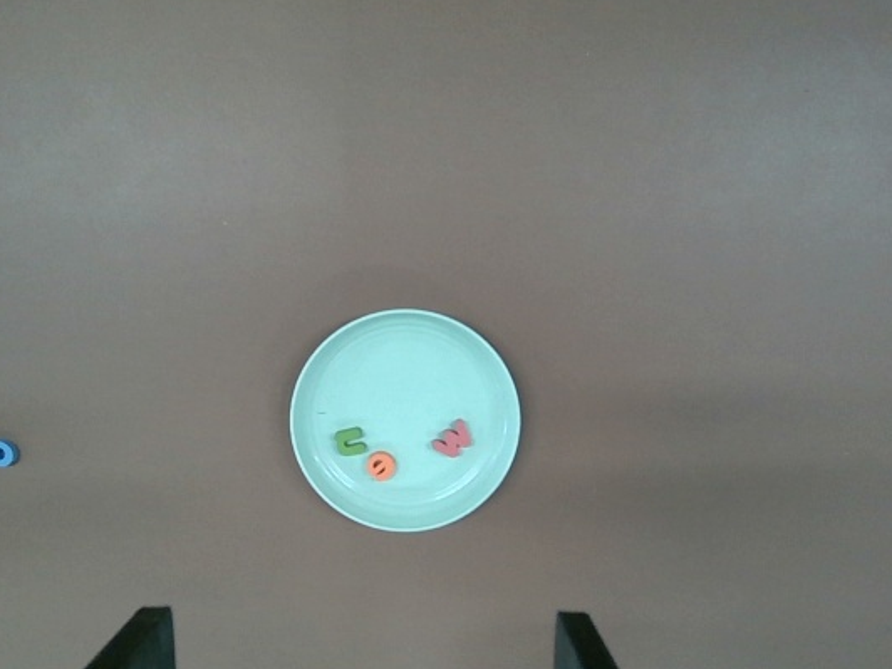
Determine how far the end effector tips are from the blue plate at (399, 374). Answer: 41.4 cm, roughly.
